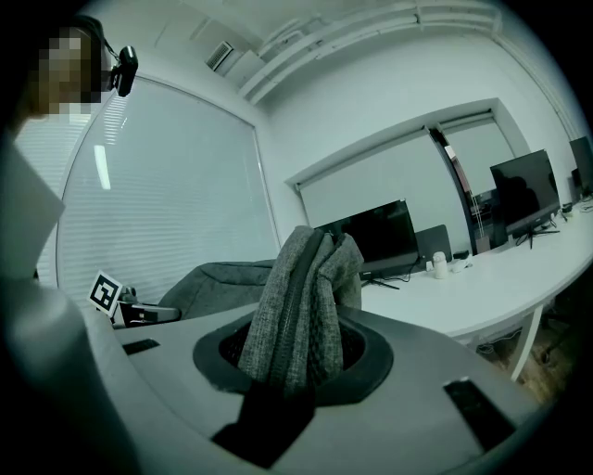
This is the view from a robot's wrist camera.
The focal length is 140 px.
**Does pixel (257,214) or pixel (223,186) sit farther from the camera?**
Pixel (257,214)

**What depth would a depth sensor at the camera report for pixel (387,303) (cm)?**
53.7 centimetres

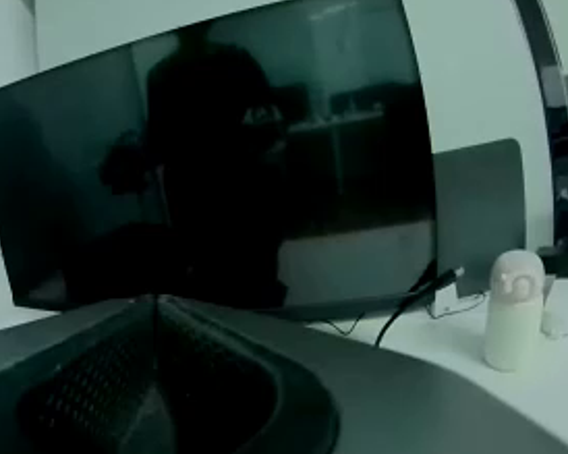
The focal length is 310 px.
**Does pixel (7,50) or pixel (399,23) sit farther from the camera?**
Pixel (7,50)

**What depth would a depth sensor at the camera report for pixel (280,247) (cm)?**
37.7 centimetres

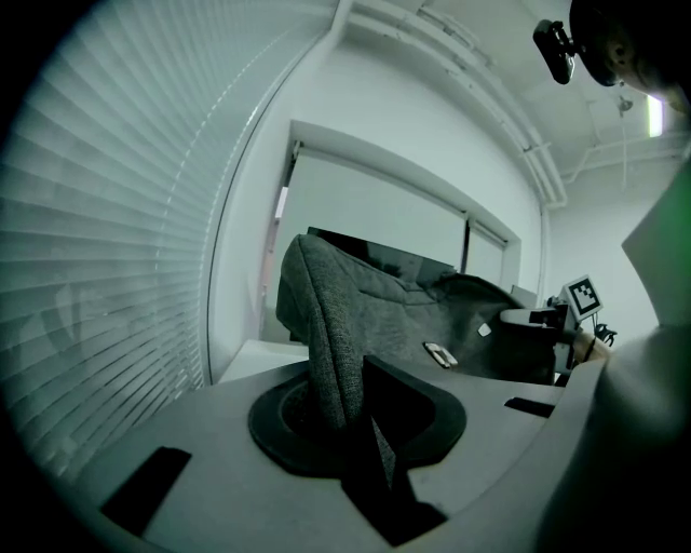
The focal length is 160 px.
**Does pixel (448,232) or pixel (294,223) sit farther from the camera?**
Pixel (448,232)

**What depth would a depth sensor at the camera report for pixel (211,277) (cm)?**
35.5 centimetres

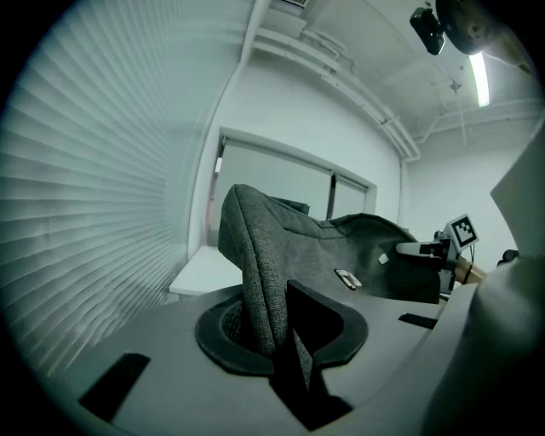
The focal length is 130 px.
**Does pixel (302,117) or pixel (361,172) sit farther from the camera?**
Pixel (361,172)

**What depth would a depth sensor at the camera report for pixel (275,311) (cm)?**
7.3 centimetres

